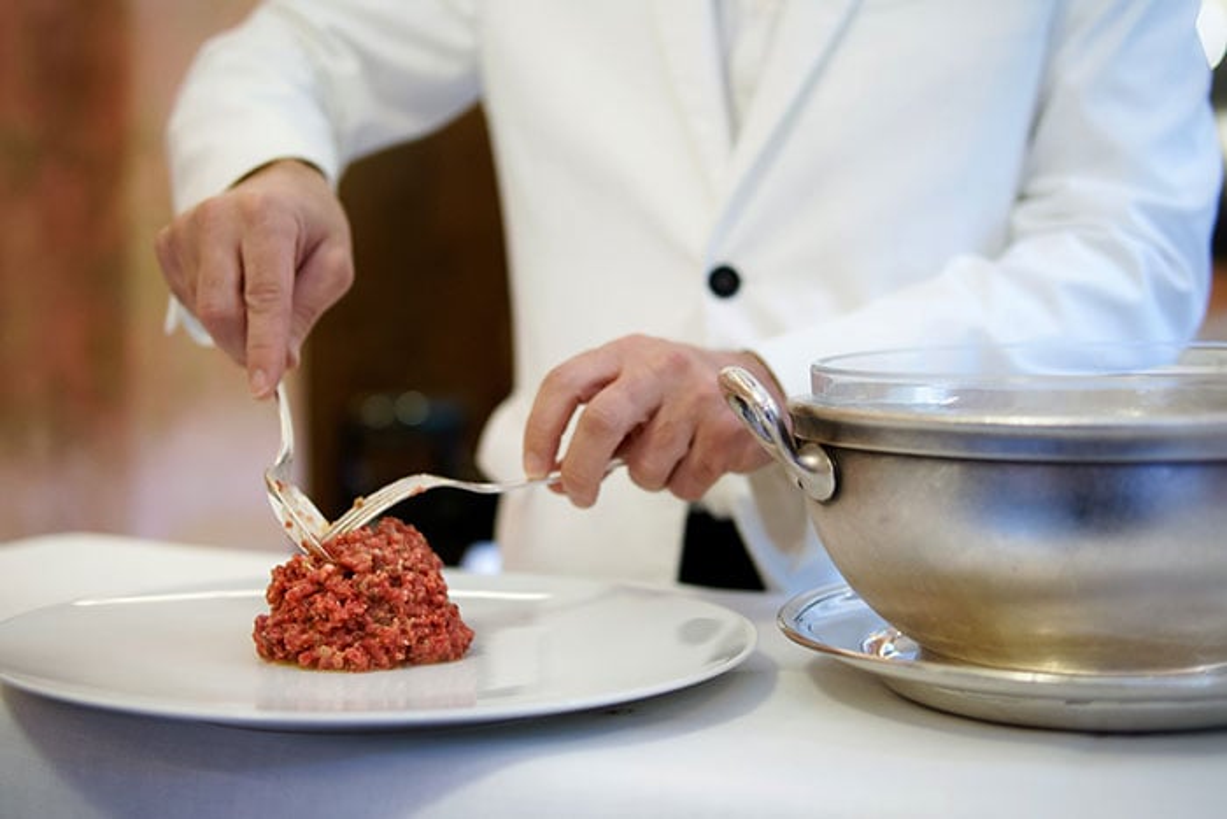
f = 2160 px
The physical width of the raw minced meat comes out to 0.08 m.
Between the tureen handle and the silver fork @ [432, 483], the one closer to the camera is the tureen handle.
